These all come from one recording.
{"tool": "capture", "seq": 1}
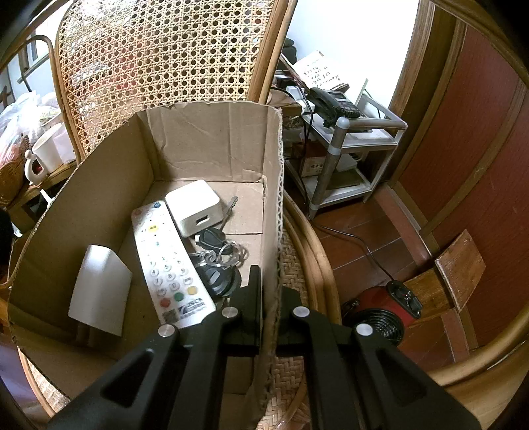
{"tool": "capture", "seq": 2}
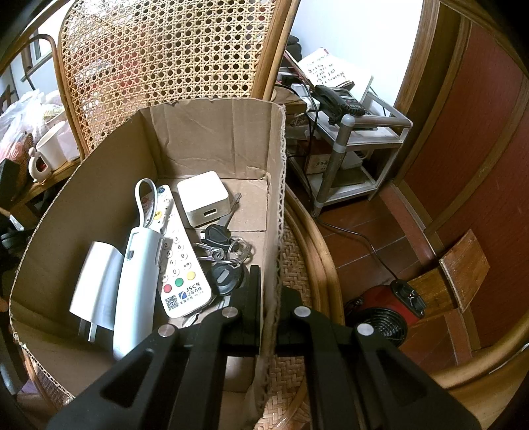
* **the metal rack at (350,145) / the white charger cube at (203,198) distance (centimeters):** 46
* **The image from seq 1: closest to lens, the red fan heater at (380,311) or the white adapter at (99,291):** white adapter
